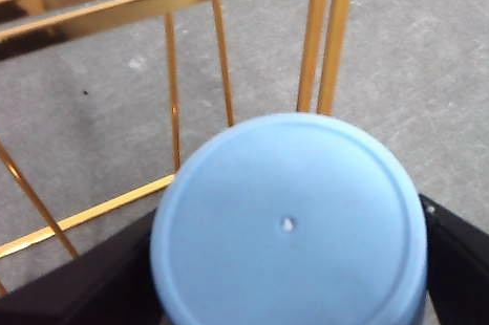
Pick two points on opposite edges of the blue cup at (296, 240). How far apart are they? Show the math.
Actual span: about 5.4 cm
Edges: (151, 240), (425, 240)
Span in pixels = 425 - 151 = 274 px
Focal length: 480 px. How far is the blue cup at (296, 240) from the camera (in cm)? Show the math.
Depth = focal length * actual span / span in pixels = 480 * 5.4 / 274 = 9.5 cm
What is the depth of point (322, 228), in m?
0.10
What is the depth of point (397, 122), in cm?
31.7
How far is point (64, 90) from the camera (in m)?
0.32
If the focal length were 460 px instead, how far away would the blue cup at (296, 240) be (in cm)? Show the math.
Depth = focal length * actual span / span in pixels = 460 * 5.4 / 274 = 9.1 cm
